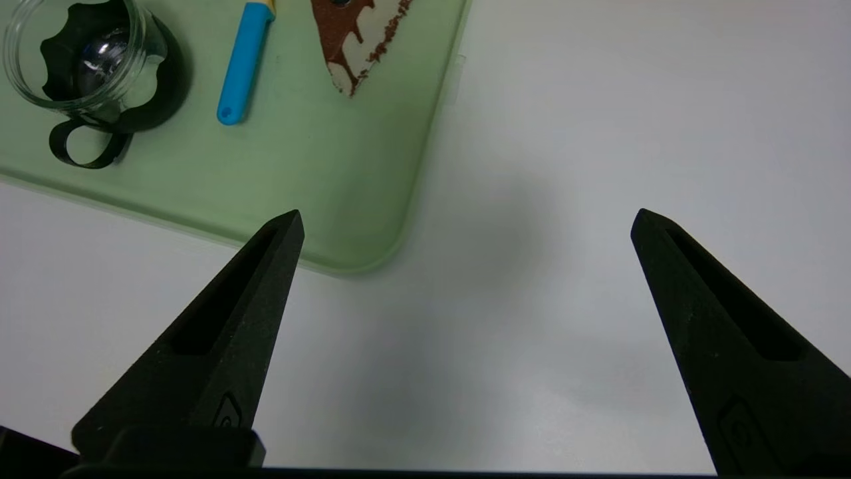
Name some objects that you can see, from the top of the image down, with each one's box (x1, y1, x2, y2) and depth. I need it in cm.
green tray: [0, 0, 469, 273], 25.1 cm
chocolate cake slice: [311, 0, 412, 96], 22.0 cm
glass cup: [3, 0, 187, 169], 26.5 cm
blue handled utensil: [217, 0, 276, 126], 24.2 cm

